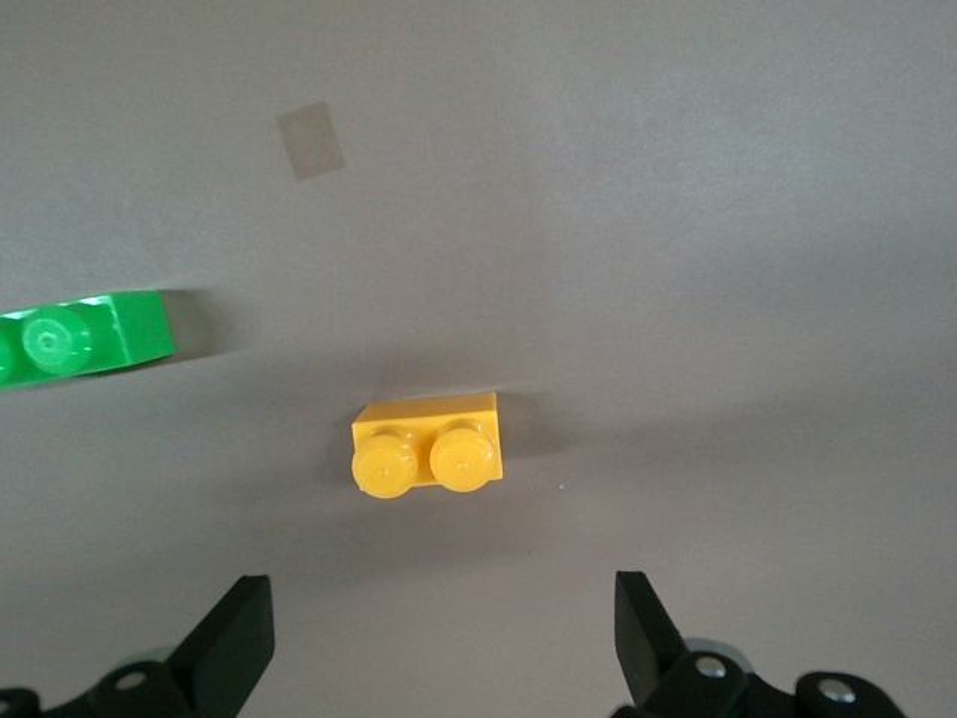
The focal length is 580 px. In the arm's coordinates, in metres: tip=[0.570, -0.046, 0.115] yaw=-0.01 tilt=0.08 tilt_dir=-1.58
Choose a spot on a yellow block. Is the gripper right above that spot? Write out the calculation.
Yellow block: pixel (413, 442)
Where the gripper would land: (457, 489)
Gap right in the image ≈ -0.018 m
Gap up in the image ≈ 0.017 m
Image right, in the arm's axes = (cos(yaw), sin(yaw)) = (cos(-0.01), sin(-0.01)) = (1.000, -0.010)
Image up, in the arm's axes = (-sin(yaw), cos(yaw)) = (0.010, 1.000)
Move = gap right × image right + gap up × image up = -0.018 × (1.000, -0.010) + 0.017 × (0.010, 1.000) = (-0.018, 0.017) m
New position = tip + move = (0.570, -0.046) + (-0.018, 0.017) = (0.552, -0.029) m
Length of the move = √((-0.018)² + 0.017²) = 0.025 m
Lined up (within 0.02 m)? 0.025 ≥ 0.02, so no
